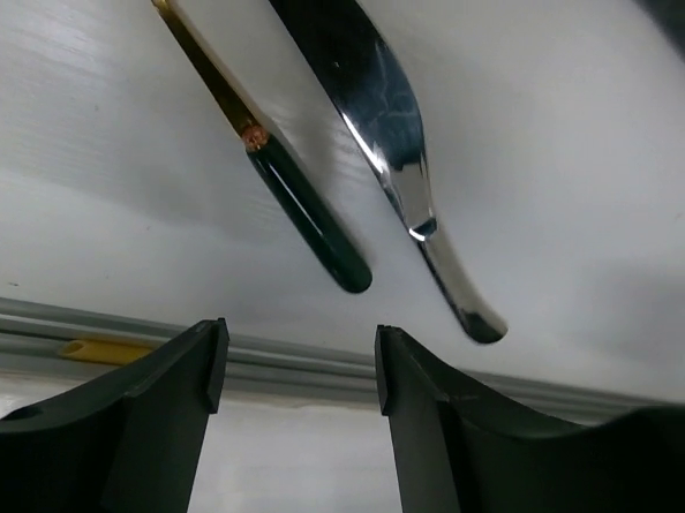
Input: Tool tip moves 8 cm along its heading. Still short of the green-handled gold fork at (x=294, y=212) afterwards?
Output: no
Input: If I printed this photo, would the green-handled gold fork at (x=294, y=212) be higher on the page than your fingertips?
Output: yes
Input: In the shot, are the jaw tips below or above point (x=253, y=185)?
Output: below
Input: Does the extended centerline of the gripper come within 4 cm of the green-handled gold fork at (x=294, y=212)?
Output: yes
